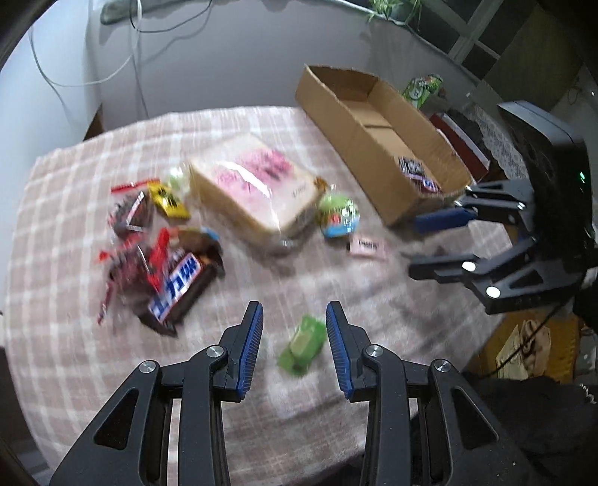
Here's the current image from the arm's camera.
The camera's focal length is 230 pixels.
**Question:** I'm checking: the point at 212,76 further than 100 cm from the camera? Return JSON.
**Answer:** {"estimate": false}

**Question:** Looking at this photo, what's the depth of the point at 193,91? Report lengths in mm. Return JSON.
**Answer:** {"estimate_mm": 514}

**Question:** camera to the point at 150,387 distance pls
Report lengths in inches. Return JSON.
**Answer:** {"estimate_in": 2.1}

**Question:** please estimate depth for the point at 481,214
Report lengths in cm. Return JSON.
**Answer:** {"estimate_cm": 15.2}

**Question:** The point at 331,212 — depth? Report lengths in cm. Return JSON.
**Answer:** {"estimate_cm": 21.0}

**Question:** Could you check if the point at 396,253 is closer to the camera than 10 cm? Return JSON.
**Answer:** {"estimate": false}

